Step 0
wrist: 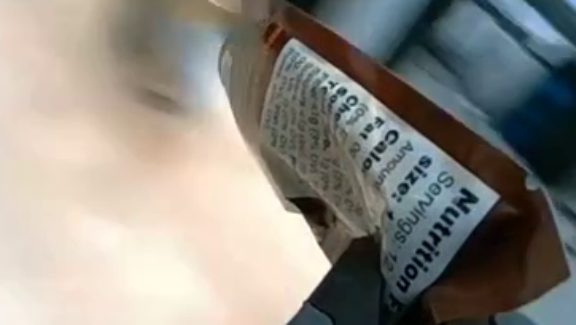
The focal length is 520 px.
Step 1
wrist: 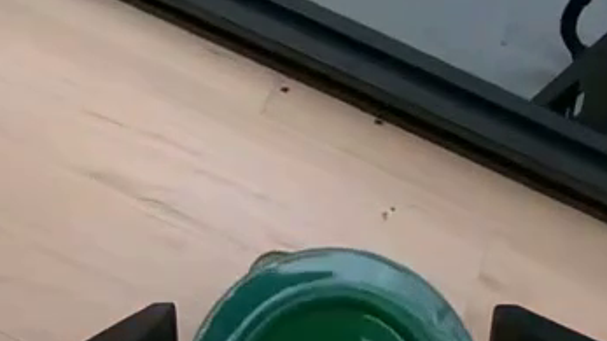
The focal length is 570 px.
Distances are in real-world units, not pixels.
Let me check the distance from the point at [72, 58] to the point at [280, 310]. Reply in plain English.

Close to 0.158 metres.

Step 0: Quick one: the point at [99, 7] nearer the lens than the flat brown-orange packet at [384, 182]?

nope

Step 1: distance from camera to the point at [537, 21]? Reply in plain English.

The depth is 1.237 metres.

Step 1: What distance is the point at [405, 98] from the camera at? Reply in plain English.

The point at [405, 98] sits about 0.197 metres away.

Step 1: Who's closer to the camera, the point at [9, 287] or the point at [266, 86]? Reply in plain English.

The point at [9, 287], by the look of it.

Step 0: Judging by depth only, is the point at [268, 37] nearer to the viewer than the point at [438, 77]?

yep

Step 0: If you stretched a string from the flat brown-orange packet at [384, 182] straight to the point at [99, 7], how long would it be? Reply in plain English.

It comes to 0.440 metres.

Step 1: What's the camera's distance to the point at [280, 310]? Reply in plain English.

About 0.081 metres.

